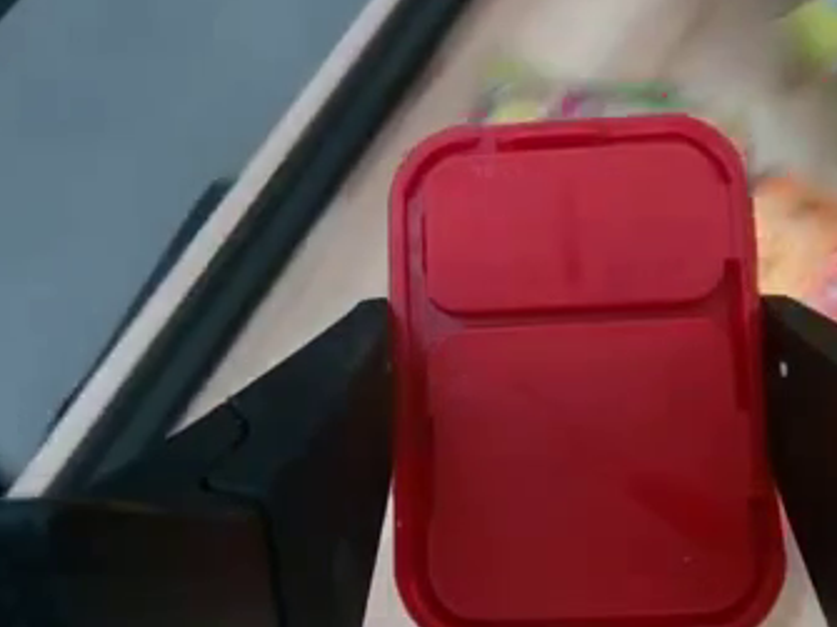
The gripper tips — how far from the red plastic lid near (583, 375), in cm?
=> 1.2
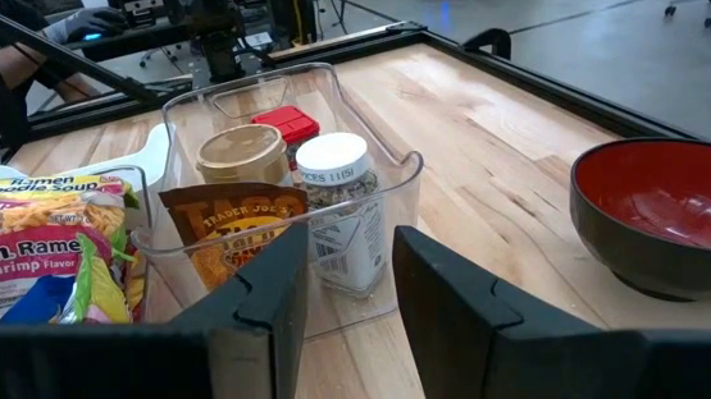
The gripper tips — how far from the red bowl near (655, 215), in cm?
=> 25.8
